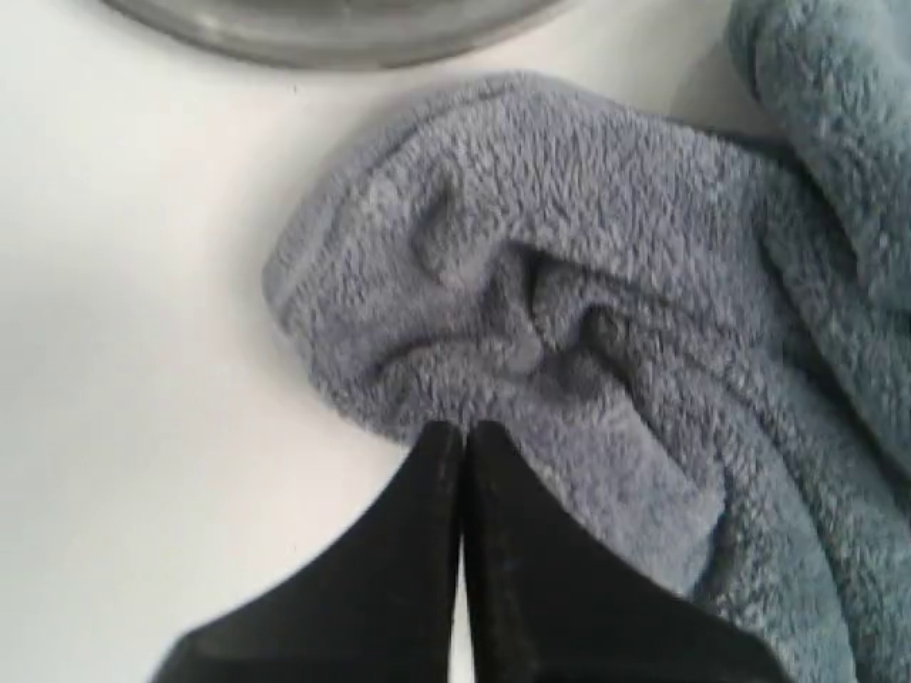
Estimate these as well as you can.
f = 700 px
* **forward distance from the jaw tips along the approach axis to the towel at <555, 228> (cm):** 6
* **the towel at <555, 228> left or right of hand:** right
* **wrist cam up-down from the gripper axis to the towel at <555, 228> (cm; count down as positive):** -3
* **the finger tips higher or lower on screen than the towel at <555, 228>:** lower
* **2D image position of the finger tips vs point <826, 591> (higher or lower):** higher
